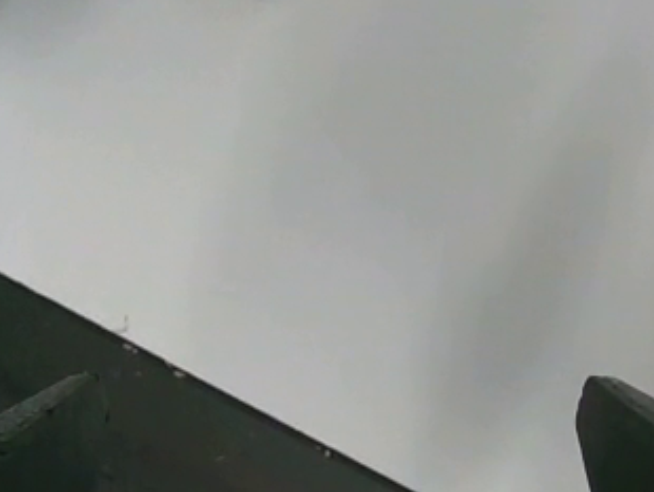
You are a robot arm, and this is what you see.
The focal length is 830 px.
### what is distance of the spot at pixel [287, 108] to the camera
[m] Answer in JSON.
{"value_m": 0.366}

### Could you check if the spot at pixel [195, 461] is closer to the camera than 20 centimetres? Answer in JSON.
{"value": false}

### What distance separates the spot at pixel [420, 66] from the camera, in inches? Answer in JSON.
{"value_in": 13.6}

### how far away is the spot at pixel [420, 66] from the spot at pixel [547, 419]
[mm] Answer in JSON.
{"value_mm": 152}

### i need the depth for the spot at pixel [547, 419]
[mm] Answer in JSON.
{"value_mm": 318}

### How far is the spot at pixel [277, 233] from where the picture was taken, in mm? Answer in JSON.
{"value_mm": 364}

